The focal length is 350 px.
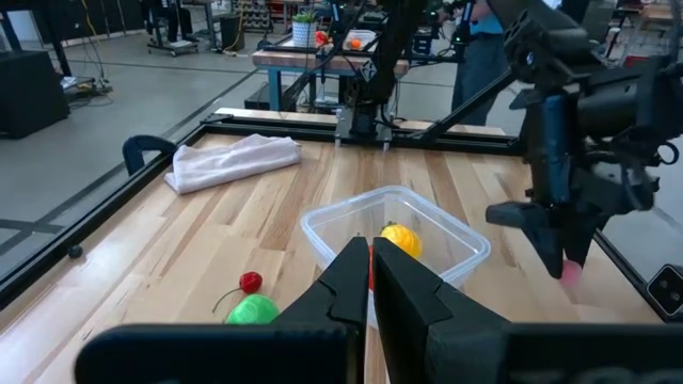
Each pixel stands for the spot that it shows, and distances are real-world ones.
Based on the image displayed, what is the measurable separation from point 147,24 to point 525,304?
6.422m

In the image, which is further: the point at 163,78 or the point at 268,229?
the point at 163,78

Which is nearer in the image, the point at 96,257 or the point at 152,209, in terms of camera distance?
the point at 96,257

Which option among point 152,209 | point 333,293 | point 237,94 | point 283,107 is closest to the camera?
point 333,293

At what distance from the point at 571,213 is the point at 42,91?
12.963 ft

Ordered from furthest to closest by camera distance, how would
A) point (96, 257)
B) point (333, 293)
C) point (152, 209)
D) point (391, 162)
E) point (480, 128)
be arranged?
point (480, 128), point (391, 162), point (152, 209), point (96, 257), point (333, 293)

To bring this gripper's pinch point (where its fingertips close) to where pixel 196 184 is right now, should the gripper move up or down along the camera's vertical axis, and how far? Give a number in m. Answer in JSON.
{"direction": "up", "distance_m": 0.038}

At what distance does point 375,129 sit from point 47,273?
617mm

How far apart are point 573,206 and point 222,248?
42.9cm

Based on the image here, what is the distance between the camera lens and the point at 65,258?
1.427ft

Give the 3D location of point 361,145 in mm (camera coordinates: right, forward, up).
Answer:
(38, 777, 111)

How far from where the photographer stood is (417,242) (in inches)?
16.44

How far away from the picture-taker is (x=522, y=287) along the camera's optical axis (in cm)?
42.8

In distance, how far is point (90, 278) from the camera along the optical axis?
40.9 centimetres

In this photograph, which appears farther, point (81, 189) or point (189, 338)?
point (81, 189)

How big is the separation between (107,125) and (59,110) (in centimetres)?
50.3

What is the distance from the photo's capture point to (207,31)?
554.1 cm

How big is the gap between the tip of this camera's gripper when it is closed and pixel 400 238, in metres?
0.305

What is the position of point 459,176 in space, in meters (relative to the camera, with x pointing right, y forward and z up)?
(0.224, 0.671, 0.036)

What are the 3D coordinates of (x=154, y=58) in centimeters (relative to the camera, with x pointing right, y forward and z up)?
(-290.9, 524.0, 209.7)

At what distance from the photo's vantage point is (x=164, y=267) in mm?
434

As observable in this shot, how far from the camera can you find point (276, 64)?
65.28 inches

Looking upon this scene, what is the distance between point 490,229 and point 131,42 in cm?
667.7

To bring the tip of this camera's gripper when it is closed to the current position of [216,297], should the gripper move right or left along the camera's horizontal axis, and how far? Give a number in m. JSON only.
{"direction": "left", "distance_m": 0.158}

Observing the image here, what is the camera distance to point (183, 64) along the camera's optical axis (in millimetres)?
5101

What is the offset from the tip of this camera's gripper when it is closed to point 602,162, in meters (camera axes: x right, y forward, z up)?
(0.256, 0.242, 0.052)

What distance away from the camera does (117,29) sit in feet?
17.206
